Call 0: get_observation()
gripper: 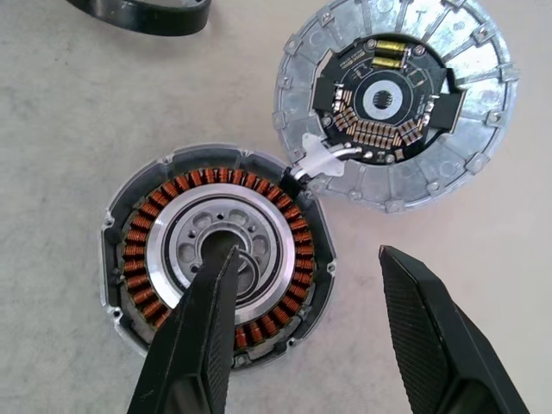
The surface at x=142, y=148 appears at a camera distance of 17.5 cm.
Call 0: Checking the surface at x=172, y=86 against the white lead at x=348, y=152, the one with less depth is the white lead at x=348, y=152.
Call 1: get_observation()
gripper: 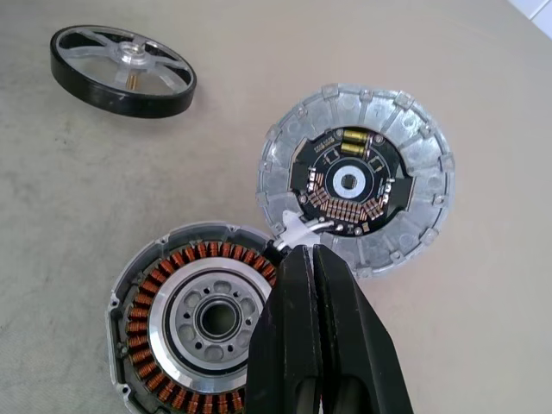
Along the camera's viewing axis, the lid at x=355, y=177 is 16.6 cm out.
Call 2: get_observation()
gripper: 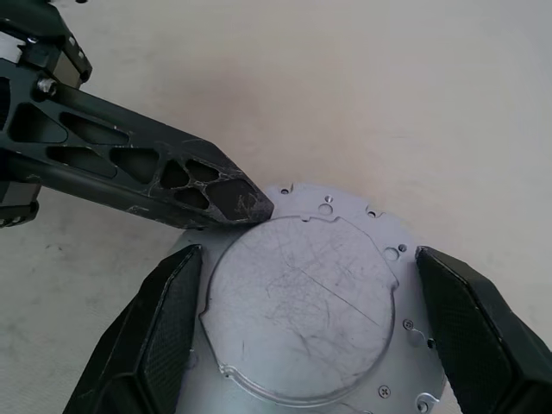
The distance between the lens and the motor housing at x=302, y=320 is 8.8 cm.
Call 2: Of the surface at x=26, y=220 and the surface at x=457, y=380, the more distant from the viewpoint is the surface at x=26, y=220.
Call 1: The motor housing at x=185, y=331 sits 14.8 cm from the camera.
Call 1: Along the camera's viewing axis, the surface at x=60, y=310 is 15.8 cm out.
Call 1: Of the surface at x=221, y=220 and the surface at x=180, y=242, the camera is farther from the surface at x=221, y=220.
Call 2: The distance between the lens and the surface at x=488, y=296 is 7.2 cm.
